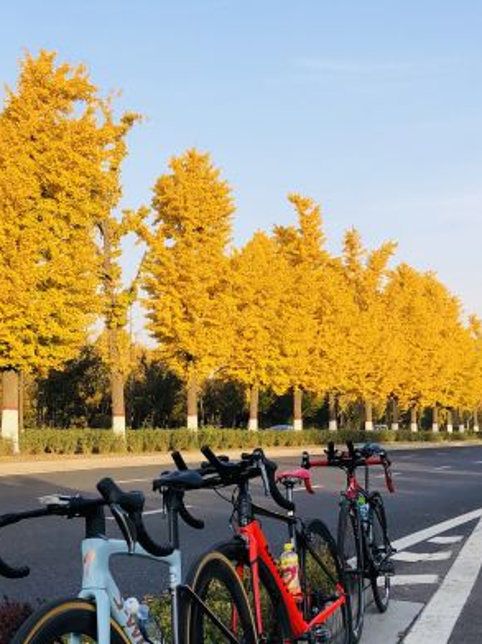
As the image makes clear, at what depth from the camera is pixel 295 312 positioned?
172 ft

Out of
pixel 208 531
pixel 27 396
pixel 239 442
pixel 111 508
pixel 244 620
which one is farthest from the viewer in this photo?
pixel 27 396

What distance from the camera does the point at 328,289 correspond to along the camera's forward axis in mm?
57309

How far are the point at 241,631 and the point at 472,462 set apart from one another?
31853mm

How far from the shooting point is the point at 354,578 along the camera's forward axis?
6.05m

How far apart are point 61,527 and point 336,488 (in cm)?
1049

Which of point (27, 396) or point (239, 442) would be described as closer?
point (239, 442)

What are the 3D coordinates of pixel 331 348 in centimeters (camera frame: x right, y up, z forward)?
(532, -159, 5657)

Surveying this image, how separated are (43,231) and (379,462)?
26748mm

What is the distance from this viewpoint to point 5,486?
1757 centimetres

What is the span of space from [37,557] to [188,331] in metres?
33.3

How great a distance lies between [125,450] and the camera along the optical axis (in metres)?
32.7

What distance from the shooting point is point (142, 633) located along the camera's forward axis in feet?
9.81

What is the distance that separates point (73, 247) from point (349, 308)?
29442 mm

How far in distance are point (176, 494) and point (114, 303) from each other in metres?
35.5

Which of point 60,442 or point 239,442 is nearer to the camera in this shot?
point 60,442

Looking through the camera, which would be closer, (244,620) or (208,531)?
(244,620)

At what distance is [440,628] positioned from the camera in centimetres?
670

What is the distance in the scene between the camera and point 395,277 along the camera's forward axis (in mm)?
76229

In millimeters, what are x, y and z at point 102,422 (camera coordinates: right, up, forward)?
(-7771, -5648, 52479)

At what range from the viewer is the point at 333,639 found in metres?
5.21

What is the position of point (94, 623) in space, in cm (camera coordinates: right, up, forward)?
(-42, -87, 266)

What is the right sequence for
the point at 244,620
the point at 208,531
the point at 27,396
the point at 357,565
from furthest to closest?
the point at 27,396
the point at 208,531
the point at 357,565
the point at 244,620
